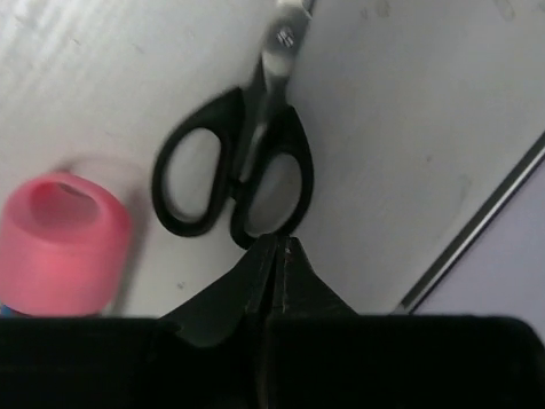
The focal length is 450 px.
<question>sideways move needed to align with the black-handled scissors?</question>
<answer>left: 1.0 cm</answer>
<question>How much further along its pointing direction must the tool tip go to reach the level of the black-handled scissors?
Options: 3.4 cm | 2.4 cm | 4.9 cm | 1.7 cm</question>
<answer>4.9 cm</answer>
